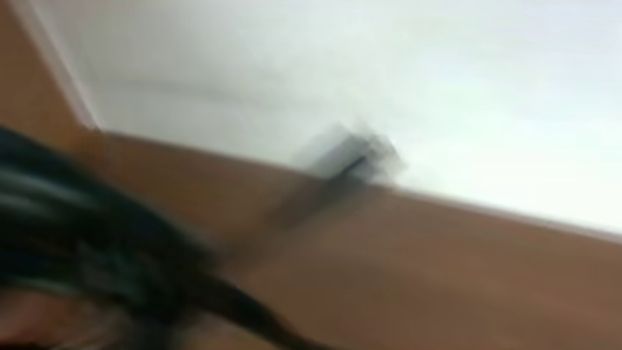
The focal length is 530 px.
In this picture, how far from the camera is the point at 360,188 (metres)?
0.804 metres.
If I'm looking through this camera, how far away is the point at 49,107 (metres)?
1.050 metres.
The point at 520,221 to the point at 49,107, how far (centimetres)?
88.5 centimetres.
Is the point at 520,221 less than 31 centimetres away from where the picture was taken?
No.
